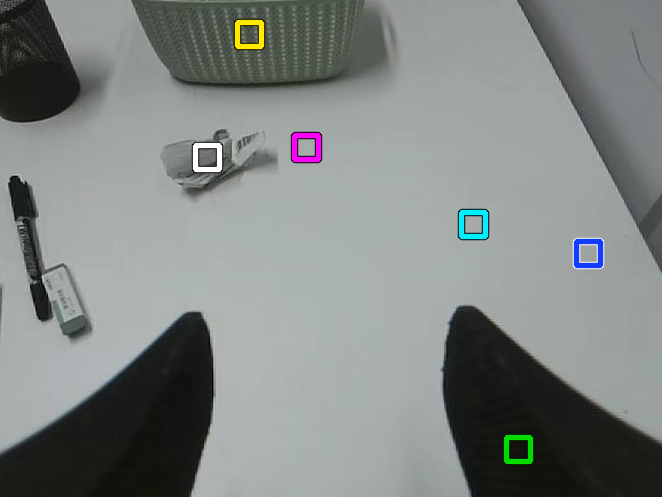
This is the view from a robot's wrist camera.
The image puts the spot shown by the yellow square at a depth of 44.2 centimeters.
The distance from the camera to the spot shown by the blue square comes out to 39.5 centimeters.
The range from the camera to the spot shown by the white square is 42.1 centimeters.
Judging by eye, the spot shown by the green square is 8.3 centimeters from the camera.
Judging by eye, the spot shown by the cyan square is 40.9 centimeters from the camera.
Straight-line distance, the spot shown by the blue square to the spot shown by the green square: 34.9 centimeters.
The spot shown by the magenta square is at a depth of 45.5 centimeters.
